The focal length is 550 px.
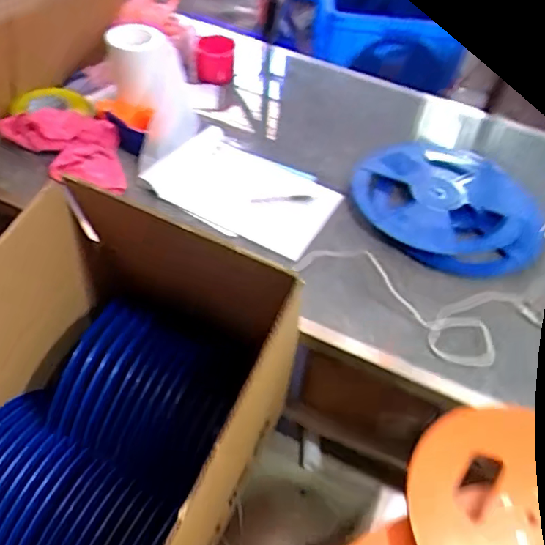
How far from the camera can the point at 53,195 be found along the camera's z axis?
0.870 m

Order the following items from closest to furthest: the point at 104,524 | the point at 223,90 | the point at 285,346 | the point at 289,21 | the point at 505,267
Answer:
the point at 285,346 → the point at 104,524 → the point at 505,267 → the point at 223,90 → the point at 289,21

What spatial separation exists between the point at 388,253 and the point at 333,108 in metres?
0.454

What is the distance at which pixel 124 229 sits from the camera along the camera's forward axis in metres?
0.824

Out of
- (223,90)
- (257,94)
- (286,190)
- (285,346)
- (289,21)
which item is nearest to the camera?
(285,346)

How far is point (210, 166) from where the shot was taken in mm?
1069

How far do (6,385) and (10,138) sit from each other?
494 mm

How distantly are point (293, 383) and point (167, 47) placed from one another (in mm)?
753

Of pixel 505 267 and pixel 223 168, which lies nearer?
pixel 505 267

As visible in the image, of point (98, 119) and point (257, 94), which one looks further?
point (257, 94)

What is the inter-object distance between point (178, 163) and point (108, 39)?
30.7cm

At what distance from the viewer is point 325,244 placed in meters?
0.969

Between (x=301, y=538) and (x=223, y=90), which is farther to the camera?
(x=223, y=90)

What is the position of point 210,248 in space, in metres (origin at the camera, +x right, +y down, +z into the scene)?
(-0.080, -0.031, 0.716)

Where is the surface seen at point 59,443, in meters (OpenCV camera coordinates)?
(-0.316, 0.254, 0.819)

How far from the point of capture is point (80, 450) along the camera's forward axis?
81.8 cm

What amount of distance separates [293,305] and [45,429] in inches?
17.59

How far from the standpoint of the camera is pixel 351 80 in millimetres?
1332

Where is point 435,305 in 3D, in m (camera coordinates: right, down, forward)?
(0.265, 0.053, 0.894)

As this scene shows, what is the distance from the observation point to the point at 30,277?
101.1 centimetres

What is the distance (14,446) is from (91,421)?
0.110 meters

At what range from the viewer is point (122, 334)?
2.904 ft

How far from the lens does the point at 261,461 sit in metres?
1.124
